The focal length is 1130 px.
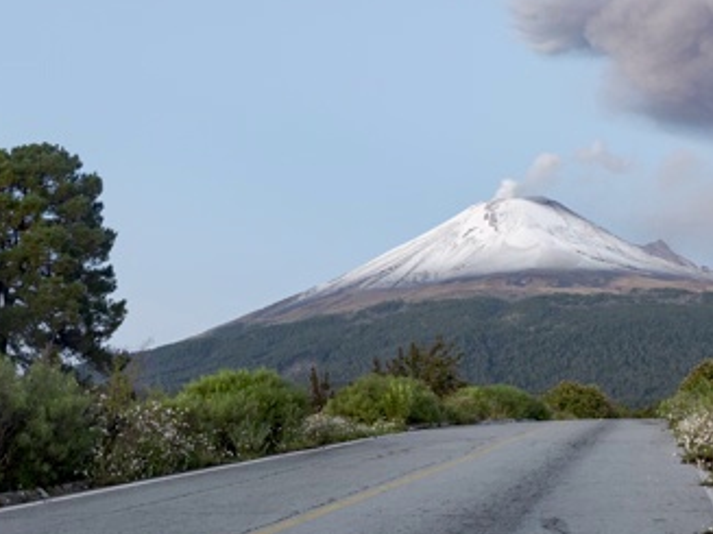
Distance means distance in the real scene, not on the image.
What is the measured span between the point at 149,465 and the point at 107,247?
122 ft

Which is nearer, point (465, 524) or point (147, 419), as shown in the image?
point (465, 524)

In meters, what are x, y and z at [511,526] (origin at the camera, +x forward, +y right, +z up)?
(10.03, 1.38, -2.32)

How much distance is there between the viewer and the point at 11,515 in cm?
1154

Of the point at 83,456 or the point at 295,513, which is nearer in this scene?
the point at 295,513

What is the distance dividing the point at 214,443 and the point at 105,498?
277 inches

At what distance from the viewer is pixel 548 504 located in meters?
11.7

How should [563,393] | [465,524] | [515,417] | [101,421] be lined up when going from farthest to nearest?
[563,393] > [515,417] > [101,421] > [465,524]

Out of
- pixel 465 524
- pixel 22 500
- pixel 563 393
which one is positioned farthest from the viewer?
pixel 563 393

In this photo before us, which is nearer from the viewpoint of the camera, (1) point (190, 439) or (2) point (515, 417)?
(1) point (190, 439)

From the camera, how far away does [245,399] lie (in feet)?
72.1

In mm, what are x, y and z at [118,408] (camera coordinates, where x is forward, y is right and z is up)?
(18232, -3677, -2215)

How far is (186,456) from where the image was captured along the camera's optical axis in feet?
58.7

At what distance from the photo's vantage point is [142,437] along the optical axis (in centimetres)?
1718

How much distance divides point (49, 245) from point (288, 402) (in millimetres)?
28647

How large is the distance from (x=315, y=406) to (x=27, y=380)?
25315mm

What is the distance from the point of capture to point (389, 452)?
66.2ft

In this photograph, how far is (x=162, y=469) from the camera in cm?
1685

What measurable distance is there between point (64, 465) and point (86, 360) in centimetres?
3640

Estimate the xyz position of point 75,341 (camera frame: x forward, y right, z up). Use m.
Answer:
(50.74, -12.07, -3.21)

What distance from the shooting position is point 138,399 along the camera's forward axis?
20.0 meters

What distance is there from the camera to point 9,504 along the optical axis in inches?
514

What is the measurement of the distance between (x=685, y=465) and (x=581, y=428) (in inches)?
522
